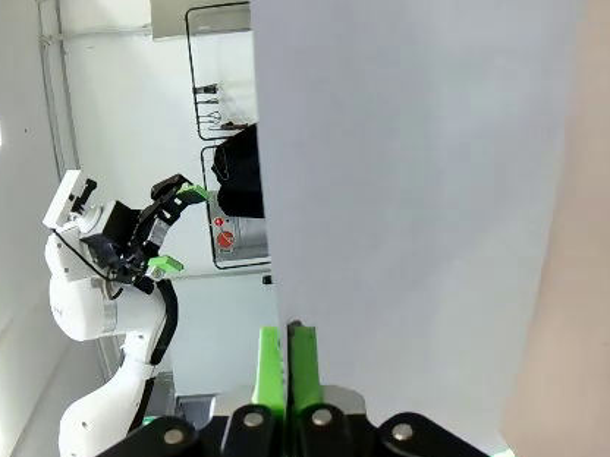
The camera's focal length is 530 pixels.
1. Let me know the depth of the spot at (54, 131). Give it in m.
It's about 3.217 m away.
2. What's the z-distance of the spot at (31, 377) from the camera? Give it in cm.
Approximately 274.3 cm.
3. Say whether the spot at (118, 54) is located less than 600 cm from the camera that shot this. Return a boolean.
True
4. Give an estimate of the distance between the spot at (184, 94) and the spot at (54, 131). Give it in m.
About 0.907 m apart.
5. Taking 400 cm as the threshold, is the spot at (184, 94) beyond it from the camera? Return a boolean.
False
